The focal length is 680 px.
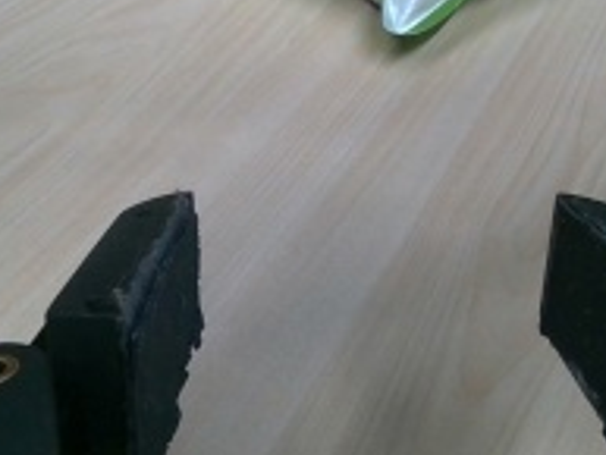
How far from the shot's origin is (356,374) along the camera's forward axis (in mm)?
181

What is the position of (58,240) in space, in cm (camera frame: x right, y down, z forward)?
(-7.3, 0.4, 20.4)

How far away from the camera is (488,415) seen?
0.175 meters

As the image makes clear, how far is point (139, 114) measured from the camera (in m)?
0.240

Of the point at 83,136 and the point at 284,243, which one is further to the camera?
the point at 83,136

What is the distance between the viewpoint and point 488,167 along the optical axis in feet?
0.763

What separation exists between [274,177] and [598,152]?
116 millimetres

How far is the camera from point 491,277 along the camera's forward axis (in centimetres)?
20.3

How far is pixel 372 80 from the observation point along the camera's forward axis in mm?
259

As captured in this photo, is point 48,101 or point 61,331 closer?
point 61,331

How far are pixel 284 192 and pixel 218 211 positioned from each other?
0.022 metres

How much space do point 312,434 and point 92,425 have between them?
0.105 m

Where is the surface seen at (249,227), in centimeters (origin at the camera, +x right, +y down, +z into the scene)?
(-1.6, 0.0, 21.1)

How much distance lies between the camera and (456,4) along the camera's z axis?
10.69 inches

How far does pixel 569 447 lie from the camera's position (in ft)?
0.561

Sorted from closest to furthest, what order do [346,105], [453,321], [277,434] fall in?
[277,434] → [453,321] → [346,105]

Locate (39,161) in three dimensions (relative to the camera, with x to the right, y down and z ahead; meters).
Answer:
(-0.086, -0.022, 0.224)

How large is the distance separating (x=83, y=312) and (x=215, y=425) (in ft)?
0.356

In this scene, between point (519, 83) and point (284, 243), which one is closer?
point (284, 243)

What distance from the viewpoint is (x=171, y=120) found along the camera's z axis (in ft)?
0.784

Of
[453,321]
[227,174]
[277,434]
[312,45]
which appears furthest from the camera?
[312,45]

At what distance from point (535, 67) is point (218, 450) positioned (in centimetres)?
19.3
